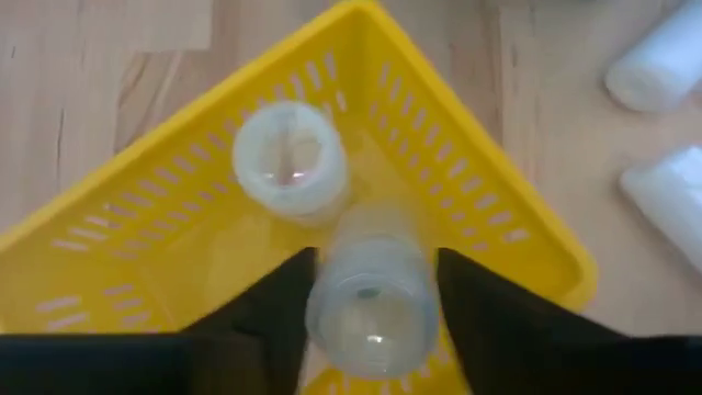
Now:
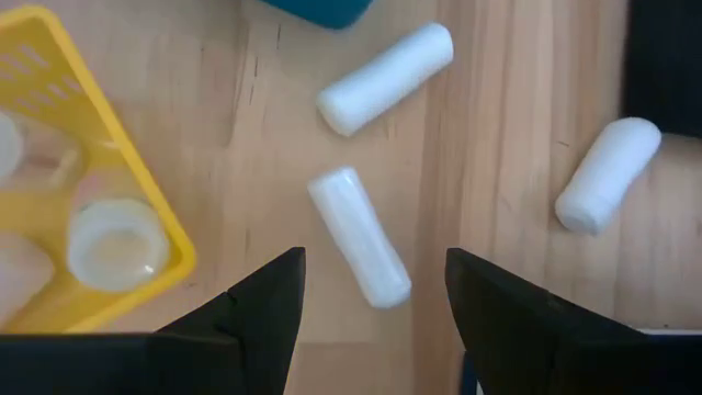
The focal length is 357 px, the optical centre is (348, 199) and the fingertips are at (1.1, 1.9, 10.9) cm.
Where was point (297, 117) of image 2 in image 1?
[578, 102]
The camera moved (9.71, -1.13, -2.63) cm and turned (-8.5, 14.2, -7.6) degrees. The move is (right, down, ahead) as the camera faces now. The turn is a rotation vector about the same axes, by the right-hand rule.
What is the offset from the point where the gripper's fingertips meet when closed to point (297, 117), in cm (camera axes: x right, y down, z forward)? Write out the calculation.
Match in image 1: (578, 102)
Lens distortion: small
Corrected for the turn = (578, 102) rotated by (8.5, -14.2, 7.6) degrees = (488, 82)
Disparity in x = 488 - 297 = 191 px
Pixels from centre = 488 - 348 = 140 px
Depth = (focal length * move right - pixels from centre * move ahead) / disparity = (357 * 9.71 - 140 * (-2.63)) / 191 = (3466.47 - (-368.2)) / 191 = 3834.67 / 191 = 20.1 cm
Right of the camera = (x - centre x) * depth / focal length = (297 - 348) * 20.1 / 357 = -2.9 cm
Down from the camera = (y - centre y) * depth / focal length = (117 - 199) * 20.1 / 357 = -4.6 cm
From the fingertips = (right, down, depth) - fingertips = (-2.9, -4.6, 20.1) - (1.1, 1.9, 10.9) = (-4.0, -6.5, 9.2) cm
Between the fingers? no
